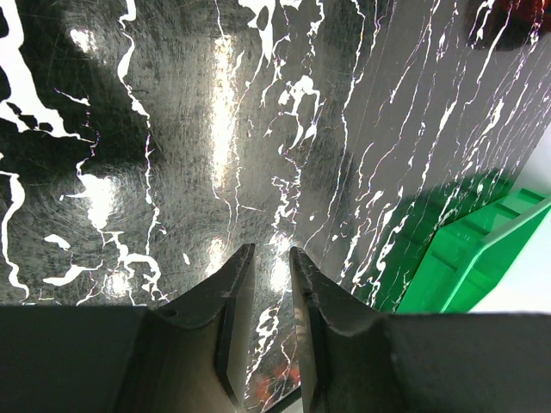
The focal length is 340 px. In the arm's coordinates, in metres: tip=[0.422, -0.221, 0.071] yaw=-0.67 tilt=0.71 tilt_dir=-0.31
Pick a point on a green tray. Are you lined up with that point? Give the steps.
Green tray: pixel (471, 253)
Where the gripper would land if it went straight down: (208, 196)
Error right in the picture ≈ 0.319 m
Error up in the picture ≈ -0.186 m
Picture right, in the arm's axes = (cos(yaw), sin(yaw)) = (cos(-0.67), sin(-0.67)) = (0.784, -0.621)
Picture up, in the arm's axes = (-sin(yaw), cos(yaw)) = (0.621, 0.784)
Move = error right × picture right + error up × picture up = 0.319 × (0.784, -0.621) + (-0.186) × (0.621, 0.784) = (0.135, -0.344) m
Target = tip + move = (0.422, -0.221) + (0.135, -0.344) = (0.557, -0.565) m
Length of the move = √(0.135² + (-0.344)²) = 0.370 m
Lined up (within 0.02 m)? 0.370 ≥ 0.02, so no
